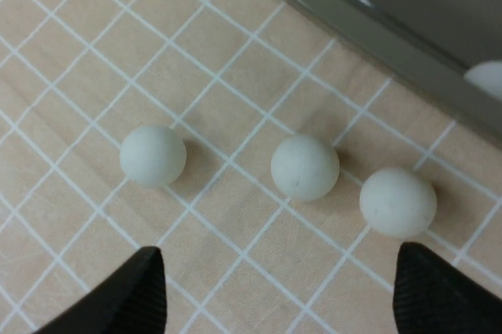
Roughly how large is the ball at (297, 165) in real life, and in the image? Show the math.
Actual span ≈ 3.8 cm
Edges: (272, 157), (336, 178)
Span in pixels = √((336 − 272)² + (178 − 157)²) = 67 px
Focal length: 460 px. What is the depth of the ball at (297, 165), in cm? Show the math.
Distance = focal length × actual span ÷ span in pixels = 460 × 3.8 ÷ 67 = 26.1 cm
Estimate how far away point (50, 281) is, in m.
0.30
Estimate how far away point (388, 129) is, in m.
0.29
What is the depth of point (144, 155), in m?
0.27
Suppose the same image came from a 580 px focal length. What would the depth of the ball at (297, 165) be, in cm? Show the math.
Distance = focal length × actual span ÷ span in pixels = 580 × 3.8 ÷ 67 = 32.9 cm
